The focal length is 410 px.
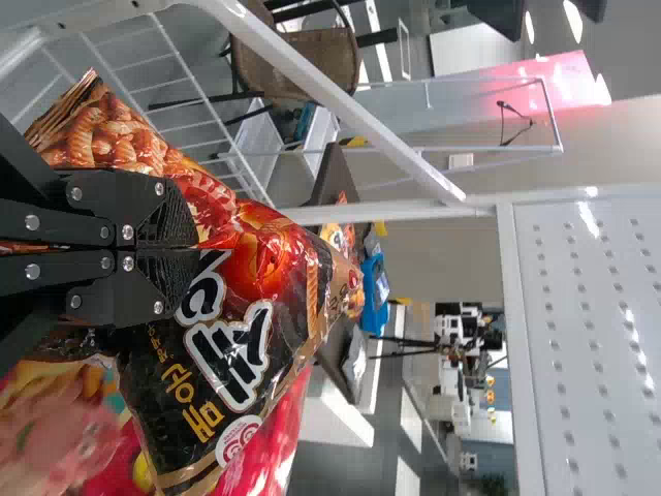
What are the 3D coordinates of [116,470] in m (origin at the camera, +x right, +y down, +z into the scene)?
(-0.137, 0.141, 0.252)

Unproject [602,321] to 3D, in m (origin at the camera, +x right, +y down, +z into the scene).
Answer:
(0.197, 0.056, 0.298)

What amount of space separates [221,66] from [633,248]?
2.22 m

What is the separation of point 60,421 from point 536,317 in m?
0.34

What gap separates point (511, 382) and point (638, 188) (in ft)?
0.71

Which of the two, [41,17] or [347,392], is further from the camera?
[347,392]

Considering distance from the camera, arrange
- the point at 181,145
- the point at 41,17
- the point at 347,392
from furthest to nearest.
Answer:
the point at 181,145 > the point at 347,392 > the point at 41,17

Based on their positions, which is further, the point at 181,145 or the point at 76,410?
the point at 181,145

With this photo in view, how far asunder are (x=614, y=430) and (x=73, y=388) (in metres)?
0.35

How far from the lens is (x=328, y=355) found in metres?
1.32

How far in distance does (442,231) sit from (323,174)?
792mm

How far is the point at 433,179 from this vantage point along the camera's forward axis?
1.259 ft

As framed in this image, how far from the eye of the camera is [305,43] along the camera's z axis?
5.973ft

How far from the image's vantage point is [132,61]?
1649mm

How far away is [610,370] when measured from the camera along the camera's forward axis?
0.909 feet

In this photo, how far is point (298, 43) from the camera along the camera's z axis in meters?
1.82

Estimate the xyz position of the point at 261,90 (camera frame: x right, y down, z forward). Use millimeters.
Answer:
(-301, -639, 1666)

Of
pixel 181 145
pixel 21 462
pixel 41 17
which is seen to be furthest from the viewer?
pixel 181 145

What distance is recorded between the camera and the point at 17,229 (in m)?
0.09

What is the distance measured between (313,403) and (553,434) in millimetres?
1598

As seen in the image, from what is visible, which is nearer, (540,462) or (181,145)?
(540,462)

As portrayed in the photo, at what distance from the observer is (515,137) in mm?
1876

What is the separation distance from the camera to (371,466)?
419.2 centimetres
